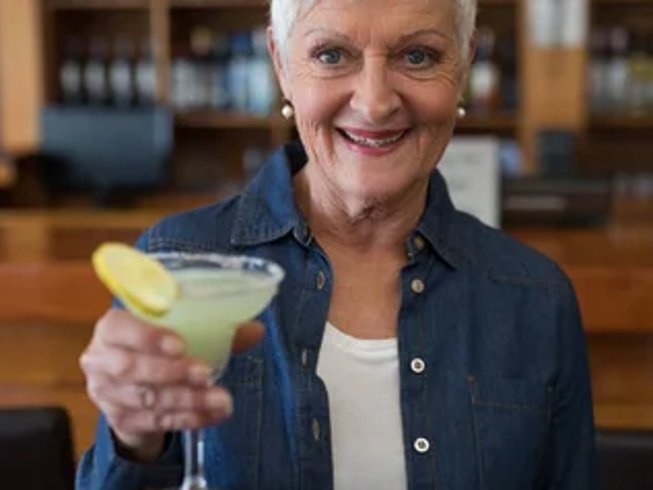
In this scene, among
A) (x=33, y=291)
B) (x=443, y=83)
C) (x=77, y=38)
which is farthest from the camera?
(x=77, y=38)

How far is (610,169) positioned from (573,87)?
0.59 m

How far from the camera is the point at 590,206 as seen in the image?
2861 mm

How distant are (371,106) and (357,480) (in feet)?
1.35

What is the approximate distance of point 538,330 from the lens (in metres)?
1.28

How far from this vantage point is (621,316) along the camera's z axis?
1985 mm

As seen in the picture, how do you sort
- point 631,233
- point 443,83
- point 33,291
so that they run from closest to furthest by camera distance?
point 443,83
point 33,291
point 631,233

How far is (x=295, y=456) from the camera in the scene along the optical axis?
1.20 meters

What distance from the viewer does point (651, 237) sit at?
95.0 inches

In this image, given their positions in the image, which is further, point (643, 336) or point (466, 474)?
point (643, 336)

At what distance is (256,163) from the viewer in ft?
18.1

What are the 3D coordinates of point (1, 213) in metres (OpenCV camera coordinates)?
(-1.34, -0.13, 4.48)

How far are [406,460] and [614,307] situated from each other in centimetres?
90

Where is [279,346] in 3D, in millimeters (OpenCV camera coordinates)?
(-53, 114, 1225)

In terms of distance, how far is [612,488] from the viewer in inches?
63.6

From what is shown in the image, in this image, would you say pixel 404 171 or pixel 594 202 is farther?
pixel 594 202

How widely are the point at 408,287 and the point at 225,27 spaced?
459 centimetres

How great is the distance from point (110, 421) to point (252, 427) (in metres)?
0.22

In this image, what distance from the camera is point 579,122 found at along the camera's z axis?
514 centimetres

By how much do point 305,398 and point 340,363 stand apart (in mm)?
63

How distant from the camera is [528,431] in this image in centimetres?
124

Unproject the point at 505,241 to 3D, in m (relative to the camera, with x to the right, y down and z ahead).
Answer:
(0.22, 0.00, 1.35)

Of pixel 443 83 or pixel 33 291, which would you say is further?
pixel 33 291
